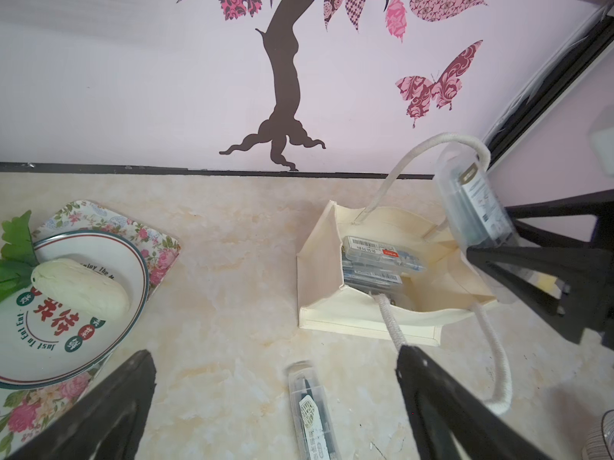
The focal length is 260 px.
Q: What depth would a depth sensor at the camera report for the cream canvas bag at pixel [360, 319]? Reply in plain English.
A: It's about 37.4 centimeters away.
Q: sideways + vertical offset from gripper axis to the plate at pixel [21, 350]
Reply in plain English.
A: It's 29.8 centimeters left and 17.8 centimeters down in the gripper's frame.
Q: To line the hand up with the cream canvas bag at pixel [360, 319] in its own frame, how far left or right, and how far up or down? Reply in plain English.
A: Move 12.7 centimeters right and 20.0 centimeters down.
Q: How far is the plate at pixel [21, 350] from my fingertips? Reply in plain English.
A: Looks like 37.6 centimeters.
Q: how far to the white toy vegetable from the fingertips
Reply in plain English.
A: I'd put it at 32.5 centimeters.
